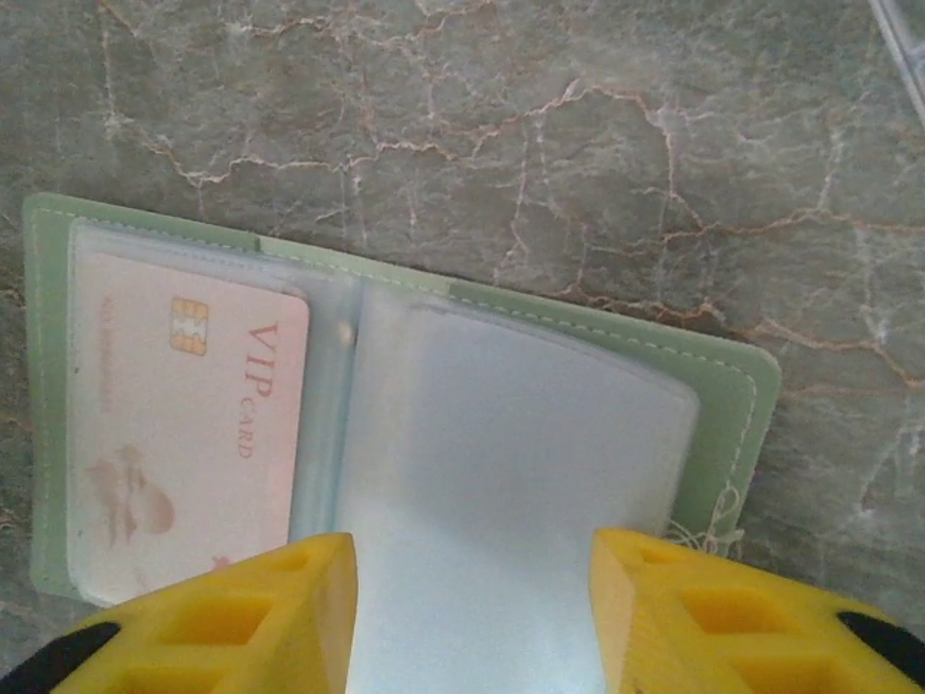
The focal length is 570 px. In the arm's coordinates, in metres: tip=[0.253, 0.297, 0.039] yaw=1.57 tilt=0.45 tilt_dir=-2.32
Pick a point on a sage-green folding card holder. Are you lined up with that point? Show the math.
Sage-green folding card holder: at (721, 398)
Spot straight below the gripper: (499, 513)
Error right in the picture ~ 0.039 m
Error up in the picture ~ 0.025 m
Picture right, in the arm's axes = (cos(yaw), sin(yaw)) = (cos(1.57), sin(1.57)) = (0.001, 1.000)
Picture up, in the arm's axes = (-sin(yaw), cos(yaw)) = (-1.000, 0.001)
Move = error right * picture right + error up * picture up = 0.039 * (0.001, 1.000) + 0.025 * (-1.000, 0.001) = (-0.025, 0.039) m
New position = tip + move = (0.253, 0.297) + (-0.025, 0.039) = (0.228, 0.336) m
Length of the move = sqrt((-0.025)**2 + 0.039**2) = 0.046 m
Lined up (within 0.02 m)? 0.046 >= 0.02, so no
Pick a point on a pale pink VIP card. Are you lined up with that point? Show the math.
Pale pink VIP card: at (187, 435)
Spot straight below the gripper: (499, 513)
Error right in the picture ~ -0.074 m
Error up in the picture ~ 0.008 m
Picture right, in the arm's axes = (cos(yaw), sin(yaw)) = (cos(1.57), sin(1.57)) = (0.001, 1.000)
Picture up, in the arm's axes = (-sin(yaw), cos(yaw)) = (-1.000, 0.001)
Move = error right * picture right + error up * picture up = -0.074 * (0.001, 1.000) + 0.008 * (-1.000, 0.001) = (-0.008, -0.074) m
New position = tip + move = (0.253, 0.297) + (-0.008, -0.074) = (0.245, 0.223) m
Length of the move = sqrt((-0.008)**2 + (-0.074)**2) = 0.074 m
Lined up (within 0.02 m)? 0.074 >= 0.02, so no
